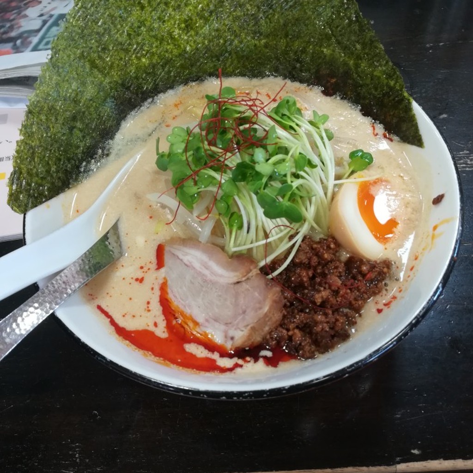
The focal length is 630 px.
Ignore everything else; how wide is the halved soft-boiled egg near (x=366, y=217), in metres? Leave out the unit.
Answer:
0.039
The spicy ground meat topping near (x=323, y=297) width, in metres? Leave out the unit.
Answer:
0.056
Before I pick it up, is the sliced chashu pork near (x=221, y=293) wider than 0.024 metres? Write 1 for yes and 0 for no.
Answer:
1
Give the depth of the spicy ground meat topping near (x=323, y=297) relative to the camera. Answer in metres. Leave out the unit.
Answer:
0.302
